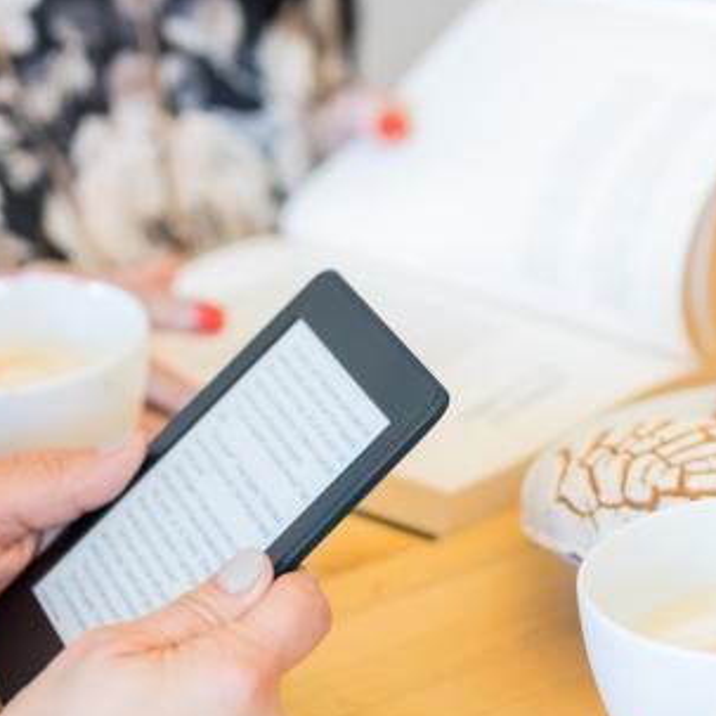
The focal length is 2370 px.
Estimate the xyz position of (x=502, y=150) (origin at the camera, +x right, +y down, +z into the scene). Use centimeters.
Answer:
(8, -12, 137)

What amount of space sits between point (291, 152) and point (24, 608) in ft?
2.59

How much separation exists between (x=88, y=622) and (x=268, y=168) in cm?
82

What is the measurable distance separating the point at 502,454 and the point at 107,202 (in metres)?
0.59

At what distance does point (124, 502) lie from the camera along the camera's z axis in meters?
0.94

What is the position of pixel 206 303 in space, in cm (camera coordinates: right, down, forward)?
(-8, -3, 130)

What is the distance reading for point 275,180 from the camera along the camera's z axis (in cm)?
169

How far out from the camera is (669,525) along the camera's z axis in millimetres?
831

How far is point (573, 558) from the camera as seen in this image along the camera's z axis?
3.19 ft

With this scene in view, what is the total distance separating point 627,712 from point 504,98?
676 mm

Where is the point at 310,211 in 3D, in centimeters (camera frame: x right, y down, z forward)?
(-3, -9, 141)

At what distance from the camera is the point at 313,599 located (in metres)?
0.82

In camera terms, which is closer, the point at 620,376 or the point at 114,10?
the point at 620,376

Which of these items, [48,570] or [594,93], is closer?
[48,570]

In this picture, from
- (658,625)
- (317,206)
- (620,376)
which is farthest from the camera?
(317,206)

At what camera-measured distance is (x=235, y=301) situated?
1.34 meters

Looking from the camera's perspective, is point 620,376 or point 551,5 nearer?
point 620,376

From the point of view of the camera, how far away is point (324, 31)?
5.76 feet

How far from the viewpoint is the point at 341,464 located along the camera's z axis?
82 cm

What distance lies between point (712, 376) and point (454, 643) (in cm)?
28

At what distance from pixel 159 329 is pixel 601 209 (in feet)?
0.81

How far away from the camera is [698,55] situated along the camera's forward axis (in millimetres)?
1302

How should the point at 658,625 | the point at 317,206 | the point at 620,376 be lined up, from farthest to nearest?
the point at 317,206 > the point at 620,376 > the point at 658,625
